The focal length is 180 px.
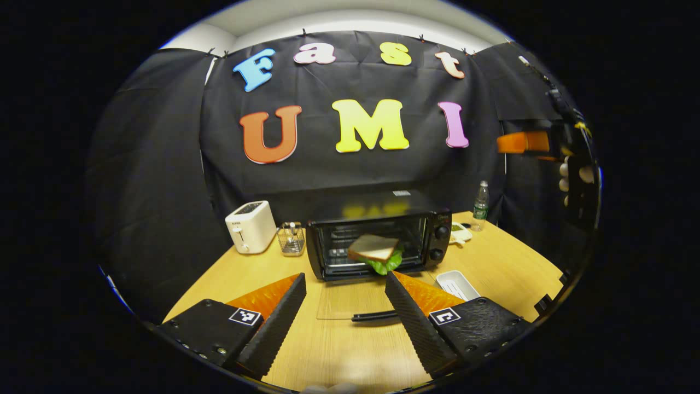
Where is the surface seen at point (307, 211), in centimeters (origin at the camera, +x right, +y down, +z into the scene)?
(-18.6, 5.2, 78.3)

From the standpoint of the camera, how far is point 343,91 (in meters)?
0.699

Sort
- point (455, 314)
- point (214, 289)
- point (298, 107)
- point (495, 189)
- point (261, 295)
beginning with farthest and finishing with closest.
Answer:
point (495, 189) > point (298, 107) > point (214, 289) > point (261, 295) > point (455, 314)

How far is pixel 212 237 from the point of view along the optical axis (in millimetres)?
703

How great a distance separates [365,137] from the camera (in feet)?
2.435

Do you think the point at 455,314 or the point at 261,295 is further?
the point at 261,295

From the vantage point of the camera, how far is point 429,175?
2.555 feet

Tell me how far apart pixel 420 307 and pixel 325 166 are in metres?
0.728

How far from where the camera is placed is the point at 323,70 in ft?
2.151

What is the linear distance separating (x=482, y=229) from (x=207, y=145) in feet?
4.457

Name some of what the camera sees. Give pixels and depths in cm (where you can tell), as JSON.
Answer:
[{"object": "white tray", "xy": [458, 284], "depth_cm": 31.5}, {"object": "small glass holder", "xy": [291, 238]}, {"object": "door handle", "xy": [375, 316], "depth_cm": 27.2}, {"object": "black electric oven", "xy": [378, 233]}, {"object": "bottle", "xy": [481, 200], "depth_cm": 51.6}, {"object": "white toaster", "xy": [250, 226], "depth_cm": 50.5}]

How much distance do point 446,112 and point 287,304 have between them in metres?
1.023

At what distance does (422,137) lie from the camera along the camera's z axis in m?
0.739

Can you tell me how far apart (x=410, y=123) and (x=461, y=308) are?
873 millimetres

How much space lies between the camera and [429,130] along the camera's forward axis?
0.725 meters

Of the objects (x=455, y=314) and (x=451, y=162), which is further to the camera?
(x=451, y=162)

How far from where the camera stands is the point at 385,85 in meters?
0.700

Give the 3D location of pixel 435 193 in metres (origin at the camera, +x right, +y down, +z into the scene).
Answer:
(0.447, -0.044, 0.807)
